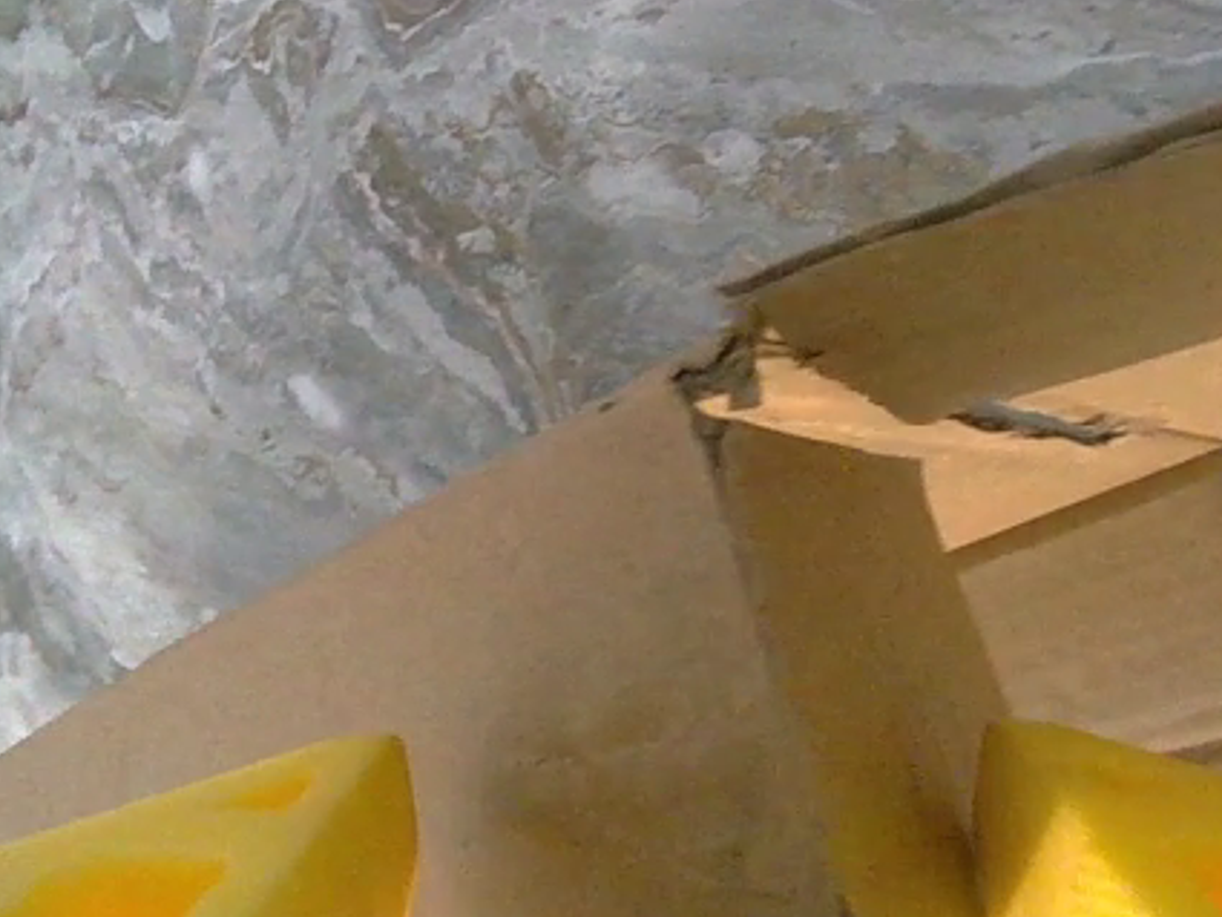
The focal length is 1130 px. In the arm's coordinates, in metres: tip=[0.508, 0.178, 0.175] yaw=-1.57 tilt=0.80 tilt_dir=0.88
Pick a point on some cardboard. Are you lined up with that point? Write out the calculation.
Cardboard: pixel (751, 570)
Spot straight below the gripper: (695, 782)
Offset right in the picture ≈ 0.004 m
Offset up in the picture ≈ 0.017 m
Picture right, in the arm's axes = (cos(yaw), sin(yaw)) = (cos(-1.57), sin(-1.57)) = (0.001, -1.000)
Picture up, in the arm's axes = (-sin(yaw), cos(yaw)) = (1.000, 0.001)
Move = offset right × picture right + offset up × picture up = 0.004 × (0.001, -1.000) + 0.017 × (1.000, 0.001) = (0.017, -0.004) m
New position = tip + move = (0.508, 0.178) + (0.017, -0.004) = (0.525, 0.174) m
Distance to move = √(0.017² + (-0.004)²) = 0.017 m
Lined up (within 0.02 m)? 0.017 < 0.02, so yes
